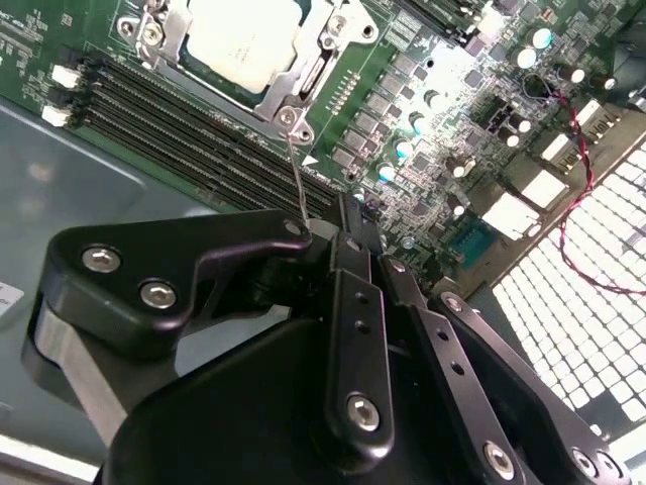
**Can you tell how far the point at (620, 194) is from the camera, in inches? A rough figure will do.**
The camera is 6 in from the point at (620, 194).

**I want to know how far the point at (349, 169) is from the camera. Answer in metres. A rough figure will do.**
It's roughly 0.21 m from the lens.

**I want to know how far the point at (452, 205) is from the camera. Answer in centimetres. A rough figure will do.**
Close to 21 cm.

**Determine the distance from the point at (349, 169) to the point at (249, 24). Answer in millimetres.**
Looks like 82 mm.

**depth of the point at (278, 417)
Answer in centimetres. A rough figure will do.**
I'd say 6 cm.

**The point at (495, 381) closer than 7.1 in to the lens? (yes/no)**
Yes

